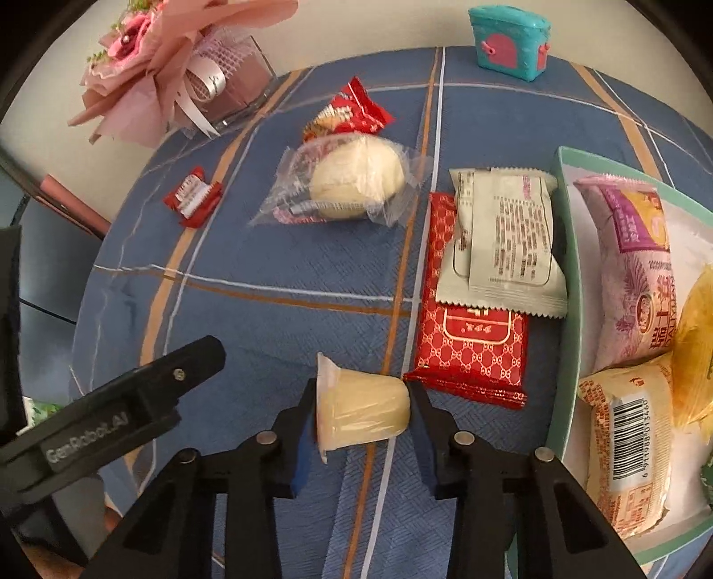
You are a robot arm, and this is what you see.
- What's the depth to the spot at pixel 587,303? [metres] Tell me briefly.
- Approximately 0.102 m.
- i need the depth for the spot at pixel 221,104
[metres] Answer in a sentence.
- It's 0.267 m away.
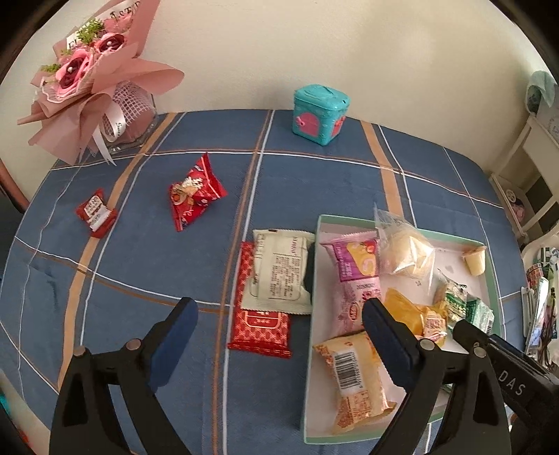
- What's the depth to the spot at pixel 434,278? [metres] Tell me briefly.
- Approximately 0.226 m.
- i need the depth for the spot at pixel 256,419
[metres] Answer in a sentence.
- It's 0.152 m away.
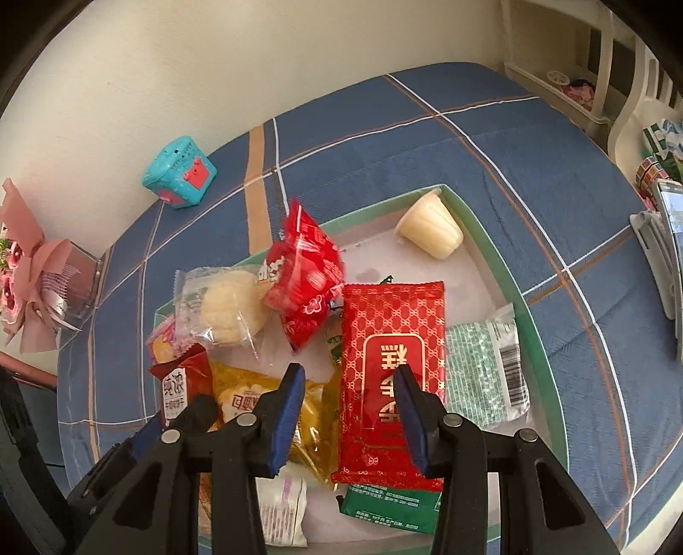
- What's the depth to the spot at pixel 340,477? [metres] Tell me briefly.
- Approximately 0.118 m.
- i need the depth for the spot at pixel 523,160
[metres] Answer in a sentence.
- It's 0.187 m away.
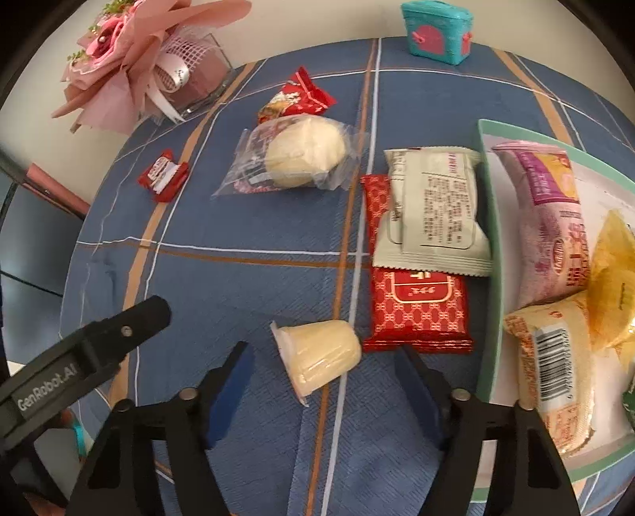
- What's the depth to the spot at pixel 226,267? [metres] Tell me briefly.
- Approximately 0.174 m.
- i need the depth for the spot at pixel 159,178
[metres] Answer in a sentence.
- It's 0.213 m away.
